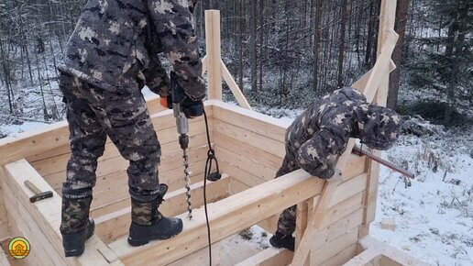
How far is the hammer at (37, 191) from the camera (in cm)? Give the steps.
Edge pixels: (29, 199), (52, 192)
True size across the view ≈ 15.2 cm
Size in pixels = √((52 − 29)² + (199 − 192)²) = 24 px
Focal length ≈ 390 px
Depth = focal length × true size ÷ size in pixels = 390 × 15.2 ÷ 24 = 247.0 cm
